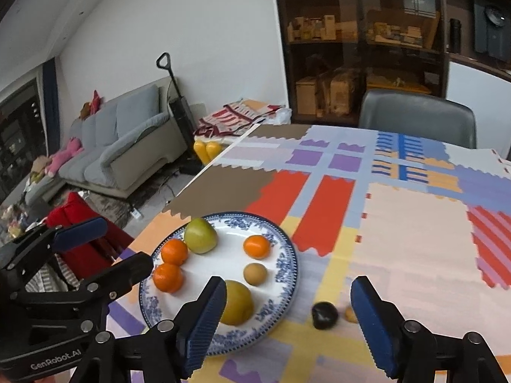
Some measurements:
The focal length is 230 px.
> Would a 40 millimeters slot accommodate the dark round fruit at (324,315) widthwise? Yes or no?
Yes
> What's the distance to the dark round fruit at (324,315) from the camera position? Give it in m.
0.214 meters
